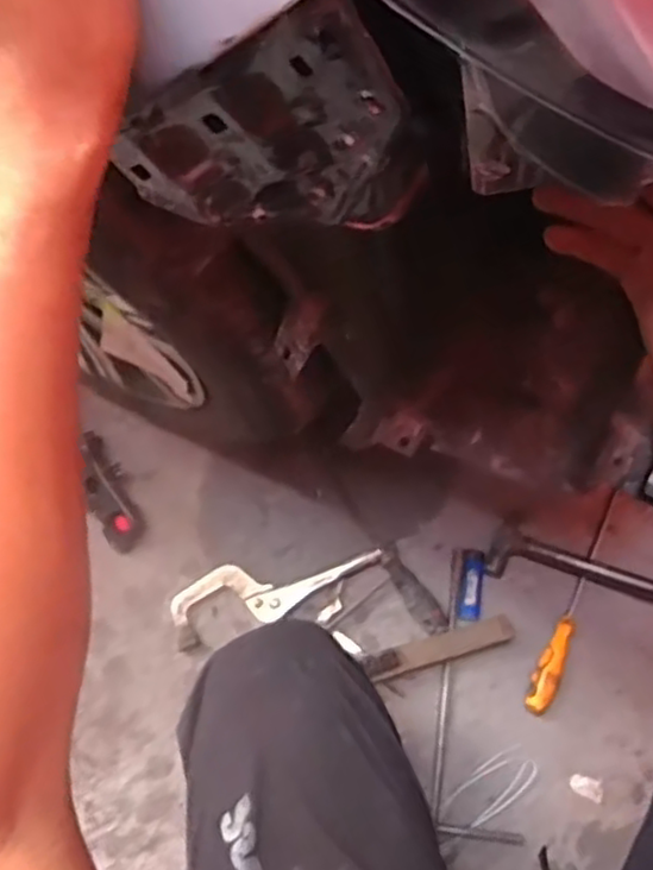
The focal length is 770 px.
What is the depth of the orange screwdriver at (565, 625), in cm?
86.7
